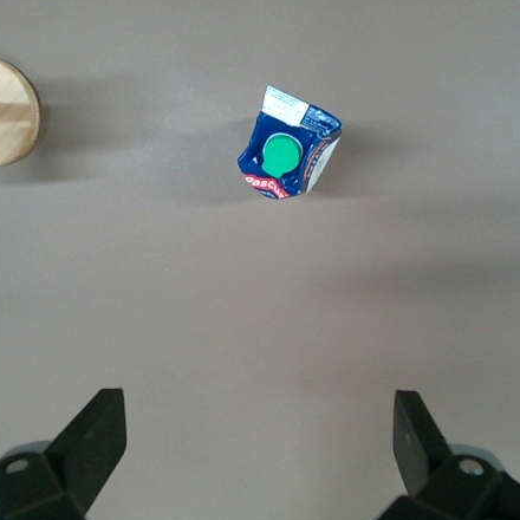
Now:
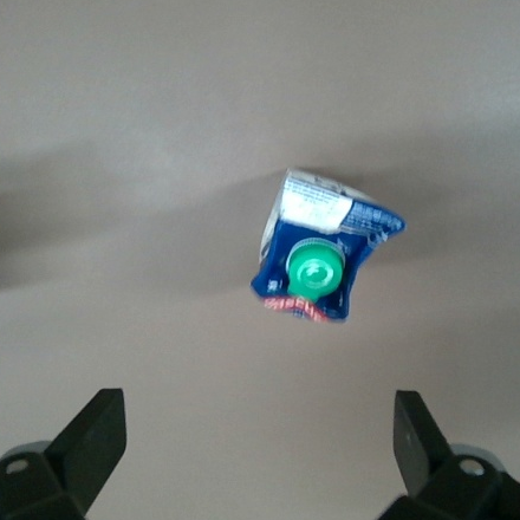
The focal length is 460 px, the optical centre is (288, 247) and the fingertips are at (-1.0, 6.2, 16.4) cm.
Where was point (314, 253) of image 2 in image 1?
[282, 142]
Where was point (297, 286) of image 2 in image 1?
[268, 164]
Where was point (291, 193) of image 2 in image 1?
[269, 96]
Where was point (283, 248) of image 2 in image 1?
[261, 136]
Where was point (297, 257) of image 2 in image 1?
[270, 144]
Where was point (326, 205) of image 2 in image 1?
[291, 107]
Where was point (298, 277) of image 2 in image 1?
[270, 158]
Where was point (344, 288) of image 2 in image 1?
[299, 169]
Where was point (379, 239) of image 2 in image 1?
[324, 134]
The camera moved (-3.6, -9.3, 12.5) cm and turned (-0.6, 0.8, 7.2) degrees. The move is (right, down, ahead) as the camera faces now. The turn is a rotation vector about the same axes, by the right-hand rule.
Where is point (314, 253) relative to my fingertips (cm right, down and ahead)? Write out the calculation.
Match in image 1: (282, 142)
Lens distortion: small
Corrected for the turn = (282, 142) rotated by (0.6, -0.8, -7.2) degrees = (262, 139)
Shift in y = 139 − 253 = -114 px
Pixels from centre = 139 − 247 = -108 px
Depth = (focal length × move down − pixels from centre × move ahead) ÷ shift = (460 × (-9.3) − (-108) × 12.5) ÷ (-114) = (-4278 − (-1350)) ÷ (-114) = -2928 ÷ (-114) = 25.7 cm
Right of the camera = (x − centre x) × depth ÷ focal length = (314 − 288) × 25.7 ÷ 460 = 1.5 cm
Down from the camera = (y − centre y) × depth ÷ focal length = (253 − 247) × 25.7 ÷ 460 = 0.3 cm
From the fingertips = (right, down, depth) − fingertips = (1.5, 0.3, 25.7) − (-1.0, 6.2, 16.4) = (2.5, -5.9, 9.3) cm
Would closing now pinch that exact spot? no
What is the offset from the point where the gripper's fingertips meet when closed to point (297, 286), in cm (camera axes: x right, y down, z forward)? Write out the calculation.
Match in image 1: (268, 164)
Lens distortion: small
Corrected for the turn = (268, 164) rotated by (0.6, -0.8, -7.2) degrees = (251, 163)
Shift in y = 163 − 286 = -123 px
Pixels from centre = 163 − 247 = -84 px
Depth = (focal length × move down − pixels from centre × move ahead) ÷ shift = (460 × (-9.3) − (-84) × 12.5) ÷ (-123) = (-4278 − (-1050)) ÷ (-123) = -3228 ÷ (-123) = 26.2 cm
Right of the camera = (x − centre x) × depth ÷ focal length = (297 − 288) × 26.2 ÷ 460 = 0.5 cm
Down from the camera = (y − centre y) × depth ÷ focal length = (286 − 247) × 26.2 ÷ 460 = 2.2 cm
From the fingertips = (right, down, depth) − fingertips = (0.5, 2.2, 26.2) − (-1.0, 6.2, 16.4) = (1.5, -4.0, 9.8) cm
Would closing now pinch that exact spot? no
